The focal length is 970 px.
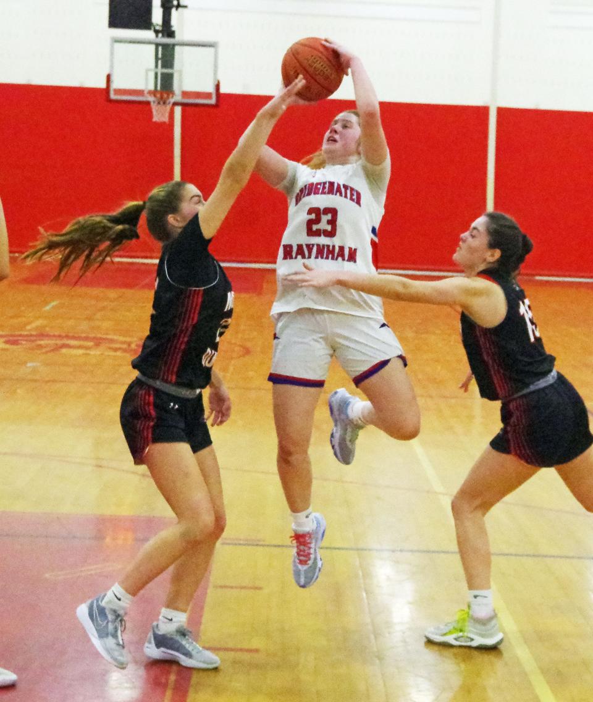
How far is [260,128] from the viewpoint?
340cm

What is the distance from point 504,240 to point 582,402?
719mm

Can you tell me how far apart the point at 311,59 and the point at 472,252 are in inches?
47.6

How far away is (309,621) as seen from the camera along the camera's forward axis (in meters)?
3.97

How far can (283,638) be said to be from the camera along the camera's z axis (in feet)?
12.5

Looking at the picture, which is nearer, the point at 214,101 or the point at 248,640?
the point at 248,640

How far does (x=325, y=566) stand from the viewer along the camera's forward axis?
455 cm

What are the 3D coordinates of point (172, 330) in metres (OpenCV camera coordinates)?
(-0.45, -0.07, 3.49)

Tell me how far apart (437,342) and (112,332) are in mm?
3503

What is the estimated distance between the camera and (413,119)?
1542 centimetres

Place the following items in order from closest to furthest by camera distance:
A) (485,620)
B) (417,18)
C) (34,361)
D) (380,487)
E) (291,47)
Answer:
(485,620)
(291,47)
(380,487)
(34,361)
(417,18)

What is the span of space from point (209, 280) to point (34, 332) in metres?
7.21

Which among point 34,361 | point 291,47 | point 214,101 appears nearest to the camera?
point 291,47

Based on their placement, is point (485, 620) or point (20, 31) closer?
point (485, 620)

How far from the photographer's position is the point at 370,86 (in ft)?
13.5

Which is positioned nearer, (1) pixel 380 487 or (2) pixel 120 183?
(1) pixel 380 487

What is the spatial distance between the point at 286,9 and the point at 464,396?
918 cm

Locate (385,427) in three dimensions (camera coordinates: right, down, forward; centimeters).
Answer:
(40, 34, 436)

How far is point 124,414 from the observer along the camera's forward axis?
354 centimetres

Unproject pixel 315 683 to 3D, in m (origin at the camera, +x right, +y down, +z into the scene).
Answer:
(0.07, 1.18, 3.44)

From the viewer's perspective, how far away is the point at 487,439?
22.9 feet

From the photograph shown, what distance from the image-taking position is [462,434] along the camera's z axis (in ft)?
23.2

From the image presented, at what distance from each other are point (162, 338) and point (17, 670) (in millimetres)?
1270
